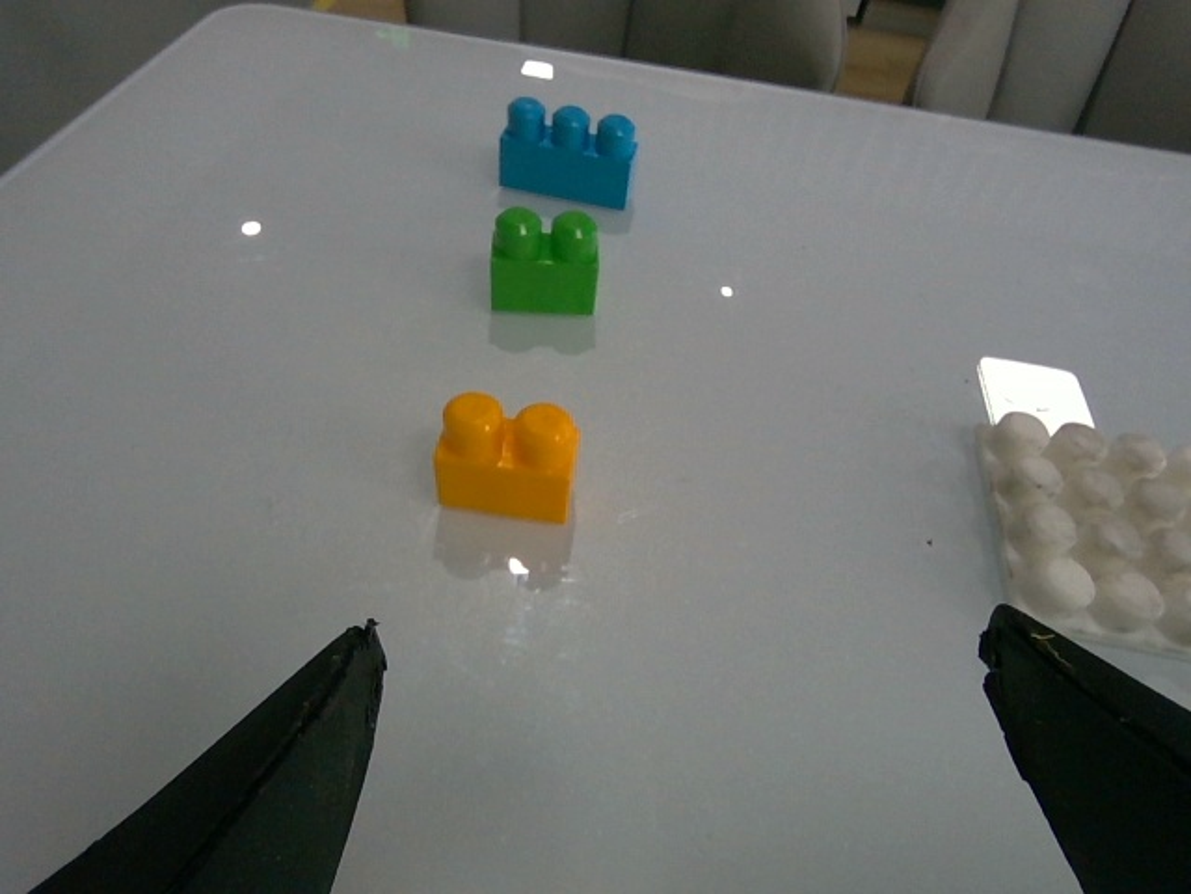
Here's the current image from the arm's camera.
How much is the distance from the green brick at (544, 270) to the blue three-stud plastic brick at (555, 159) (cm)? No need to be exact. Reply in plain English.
The distance from the green brick at (544, 270) to the blue three-stud plastic brick at (555, 159) is 14cm.
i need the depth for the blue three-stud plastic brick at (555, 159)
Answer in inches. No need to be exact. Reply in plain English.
The depth of the blue three-stud plastic brick at (555, 159) is 21in.
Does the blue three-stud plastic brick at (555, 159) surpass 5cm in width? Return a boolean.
True
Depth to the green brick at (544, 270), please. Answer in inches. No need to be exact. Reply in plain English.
The green brick at (544, 270) lies at roughly 17in from the camera.
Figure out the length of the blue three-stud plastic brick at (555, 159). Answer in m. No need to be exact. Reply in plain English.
Based on the photo, the length of the blue three-stud plastic brick at (555, 159) is estimated at 0.10m.
